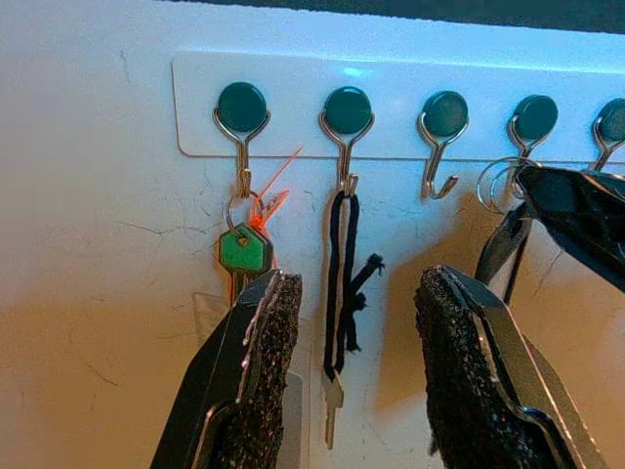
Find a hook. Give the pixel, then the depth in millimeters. (x=528, y=132), 135 millimeters
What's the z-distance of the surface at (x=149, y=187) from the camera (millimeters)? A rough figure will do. About 127 millimeters
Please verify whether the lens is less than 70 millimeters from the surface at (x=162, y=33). Nope
